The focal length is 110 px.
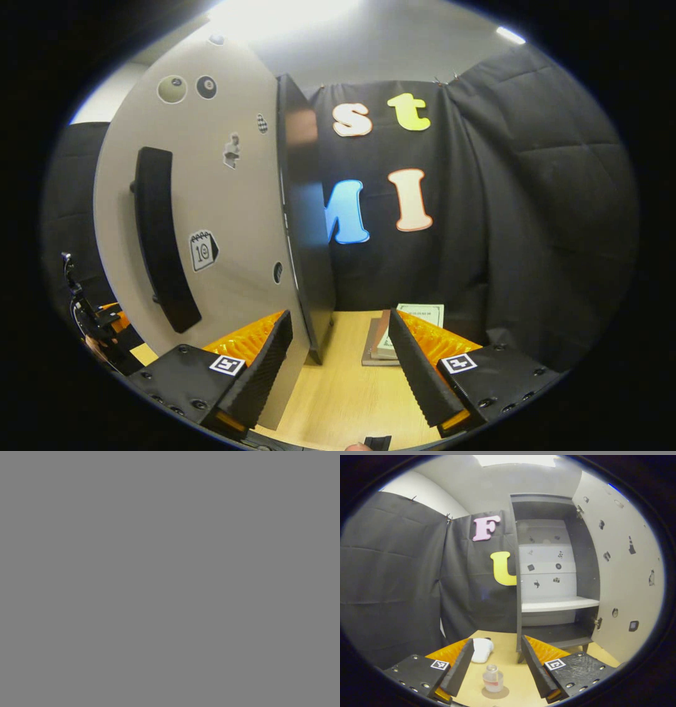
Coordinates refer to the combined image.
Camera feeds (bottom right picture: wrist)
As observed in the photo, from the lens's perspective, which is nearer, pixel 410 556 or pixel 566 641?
pixel 566 641

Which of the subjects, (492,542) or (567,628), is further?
(492,542)

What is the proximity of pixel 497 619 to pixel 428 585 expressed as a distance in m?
0.771

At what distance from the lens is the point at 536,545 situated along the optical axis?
0.714 m

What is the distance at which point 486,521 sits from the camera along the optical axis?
1.106 m

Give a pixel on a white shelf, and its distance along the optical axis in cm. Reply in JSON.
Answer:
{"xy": [559, 604], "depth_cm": 45.8}

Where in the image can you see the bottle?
(494, 678)

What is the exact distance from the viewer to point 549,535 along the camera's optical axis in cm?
70.2

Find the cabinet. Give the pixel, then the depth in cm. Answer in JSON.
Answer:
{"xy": [554, 570], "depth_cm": 69.3}

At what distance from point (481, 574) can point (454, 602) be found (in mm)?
443

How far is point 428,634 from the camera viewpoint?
74.3cm

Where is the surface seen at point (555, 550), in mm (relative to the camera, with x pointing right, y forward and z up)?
(328, 695, 236)

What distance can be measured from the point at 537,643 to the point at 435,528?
1.486 meters

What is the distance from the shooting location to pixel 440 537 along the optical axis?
1.089 m

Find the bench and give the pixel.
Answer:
(515, 692)

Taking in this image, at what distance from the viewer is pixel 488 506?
96.44 inches

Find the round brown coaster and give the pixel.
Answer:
(494, 695)

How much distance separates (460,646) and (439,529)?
1481 mm

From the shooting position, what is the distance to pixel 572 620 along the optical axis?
0.670m

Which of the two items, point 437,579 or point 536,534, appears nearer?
point 536,534

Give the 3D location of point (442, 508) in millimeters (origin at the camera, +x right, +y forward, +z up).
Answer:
(-1283, 1536, 1709)

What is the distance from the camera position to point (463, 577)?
1.034 meters
